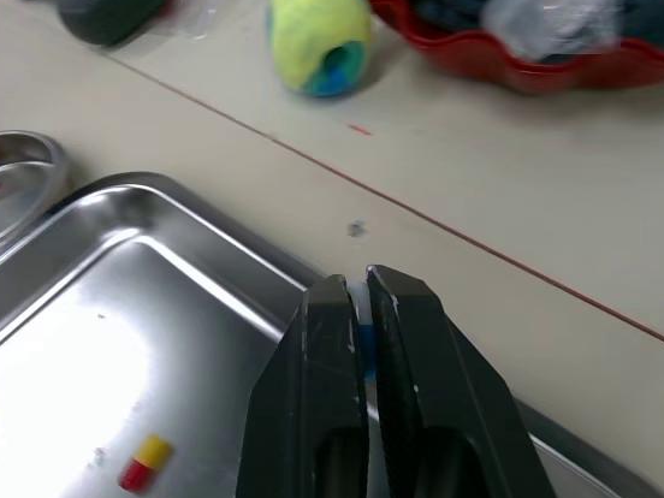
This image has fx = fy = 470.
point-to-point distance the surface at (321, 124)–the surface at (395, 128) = 4.5 centimeters
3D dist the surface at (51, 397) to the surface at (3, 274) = 7.2 centimeters
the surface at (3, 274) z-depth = 22.9 centimeters
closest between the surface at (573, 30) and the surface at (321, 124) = The surface at (573, 30)
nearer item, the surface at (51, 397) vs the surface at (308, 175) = The surface at (51, 397)
